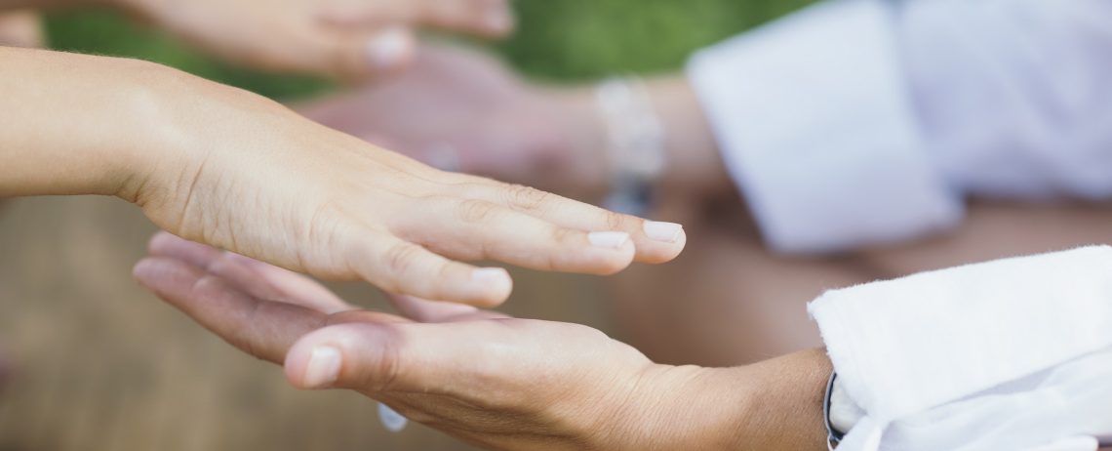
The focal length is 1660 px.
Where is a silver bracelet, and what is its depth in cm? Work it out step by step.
Pixel: (630, 143)
Edge pixels: (624, 78), (638, 215)
Span in pixels = √((638 - 624)² + (215 - 78)²) = 138 px
Actual span ≈ 5.8 cm
Distance from the camera = focal length · actual span / span in pixels = 1660 · 5.8 / 138 = 69.8 cm
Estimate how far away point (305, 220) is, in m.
0.43
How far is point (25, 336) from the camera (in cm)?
72.2
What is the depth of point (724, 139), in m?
0.67
